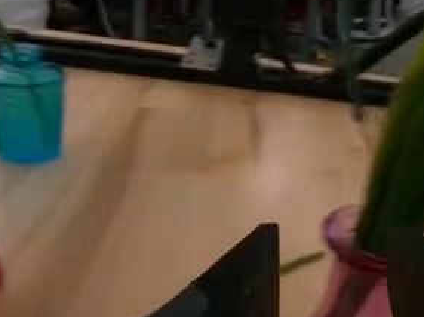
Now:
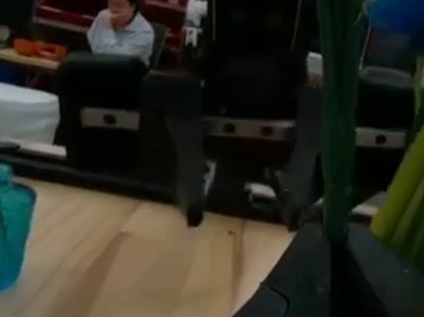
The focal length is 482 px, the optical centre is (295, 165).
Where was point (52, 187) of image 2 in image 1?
[69, 70]
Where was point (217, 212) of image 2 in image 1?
[228, 85]
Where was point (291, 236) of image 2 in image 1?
[301, 104]
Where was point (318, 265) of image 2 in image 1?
on the gripper
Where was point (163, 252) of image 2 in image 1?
[185, 123]
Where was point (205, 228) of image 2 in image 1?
[219, 100]
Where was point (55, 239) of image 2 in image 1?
[84, 116]
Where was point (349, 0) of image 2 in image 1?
out of view
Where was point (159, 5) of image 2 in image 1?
out of view
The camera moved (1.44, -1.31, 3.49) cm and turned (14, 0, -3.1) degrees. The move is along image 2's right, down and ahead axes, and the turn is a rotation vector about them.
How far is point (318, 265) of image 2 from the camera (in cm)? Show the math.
In image 1: it moves with the camera, so can't triangulate
Depth by eye ≈ 8.1 cm
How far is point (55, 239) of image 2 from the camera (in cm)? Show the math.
In image 1: (84, 116)
Lens distortion: small
Corrected for the turn = (84, 116) rotated by (-14, 0, 3.1) degrees = (83, 223)
Shift in x = 83 − 55 = 28 px
Pixels from centre = 83 − 295 = -212 px
Depth = (focal length × move right − pixels from centre × move ahead) / shift = (482 × 1.44 − (-212) × 3.49) / 28 = (694.08 − (-739.88)) / 28 = 1433.96 / 28 = 51.2 cm
